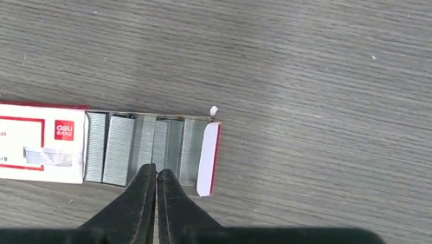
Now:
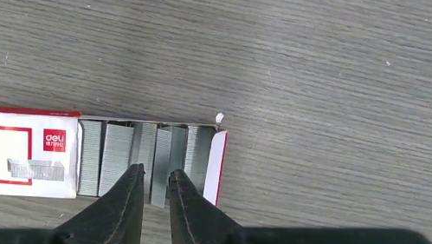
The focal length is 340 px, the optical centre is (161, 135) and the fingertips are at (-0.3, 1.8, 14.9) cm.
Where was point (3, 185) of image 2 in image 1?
[18, 170]
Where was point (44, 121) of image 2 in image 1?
[55, 113]
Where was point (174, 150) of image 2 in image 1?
[171, 141]
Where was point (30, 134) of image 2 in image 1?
[43, 124]
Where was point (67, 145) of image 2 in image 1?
[75, 134]
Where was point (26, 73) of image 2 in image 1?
[41, 71]
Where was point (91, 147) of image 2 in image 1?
[96, 136]
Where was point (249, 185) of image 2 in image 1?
[244, 174]
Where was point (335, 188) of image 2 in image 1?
[327, 179]
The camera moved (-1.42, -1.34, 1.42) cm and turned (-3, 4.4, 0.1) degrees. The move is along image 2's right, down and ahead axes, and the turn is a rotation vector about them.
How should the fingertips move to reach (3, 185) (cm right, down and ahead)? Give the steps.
Same point in image 1: (18, 170)
Lens distortion: small
Without the rotation = (18, 170) rotated by (3, -4.4, -0.1) degrees = (-13, 153)
Disparity in y = 153 - 185 = -32 px
Pixels from centre = 153 - 135 = 18 px
Depth = (focal length · move down - pixels from centre · move ahead) / disparity = (340 · (-1.34) - 18 · 1.42) / (-32) = (-455.6 - 25.56) / (-32) = -481.16 / (-32) = 15.0 cm
Right of the camera = (x - centre x) · depth / focal length = (3 - 161) · 15.0 / 340 = -7.0 cm
Down from the camera = (y - centre y) · depth / focal length = (185 - 135) · 15.0 / 340 = 2.2 cm
From the fingertips = (right, down, depth) - fingertips = (-7.0, 2.2, 15.0) - (-0.3, 1.8, 14.9) = (-6.7, 0.4, 0.1) cm
If I closed now, would that point be between the fingertips? no
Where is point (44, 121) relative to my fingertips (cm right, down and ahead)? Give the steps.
Same point in image 1: (55, 113)
Lens distortion: small
Without the rotation = (55, 113) rotated by (3, -4.4, -0.1) degrees = (25, 94)
Disparity in y = 94 - 121 = -27 px
Pixels from centre = 94 - 135 = -41 px
Depth = (focal length · move down - pixels from centre · move ahead) / disparity = (340 · (-1.34) - (-41) · 1.42) / (-27) = (-455.6 - (-58.22)) / (-27) = -397.38 / (-27) = 14.7 cm
Right of the camera = (x - centre x) · depth / focal length = (44 - 161) · 14.7 / 340 = -5.1 cm
Down from the camera = (y - centre y) · depth / focal length = (121 - 135) · 14.7 / 340 = -0.6 cm
From the fingertips = (right, down, depth) - fingertips = (-5.1, -0.6, 14.7) - (-0.3, 1.8, 14.9) = (-4.8, -2.4, -0.2) cm
If I closed now, would that point be between the fingertips? no
